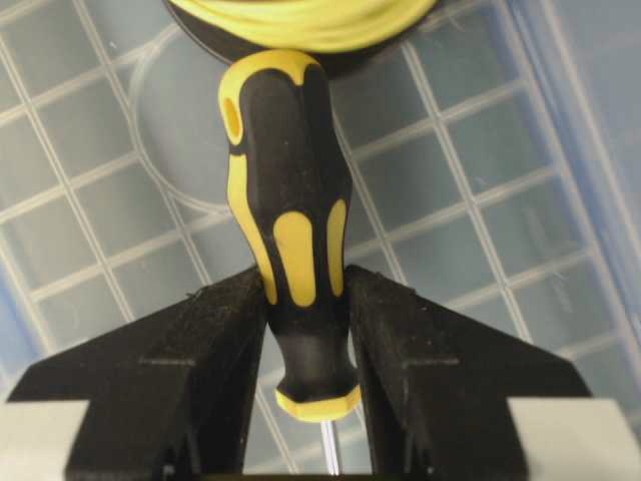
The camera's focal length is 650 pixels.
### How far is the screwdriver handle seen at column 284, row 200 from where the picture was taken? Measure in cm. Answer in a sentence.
The distance between the lens and the screwdriver handle seen at column 284, row 200 is 12.0 centimetres.

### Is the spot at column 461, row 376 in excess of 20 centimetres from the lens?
No

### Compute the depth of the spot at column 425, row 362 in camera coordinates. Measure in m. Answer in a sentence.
The estimated depth of the spot at column 425, row 362 from the camera is 0.090 metres.

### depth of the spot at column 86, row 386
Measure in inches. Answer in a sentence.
Along the camera's viewing axis, the spot at column 86, row 386 is 3.2 inches out.

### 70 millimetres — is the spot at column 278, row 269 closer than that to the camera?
No

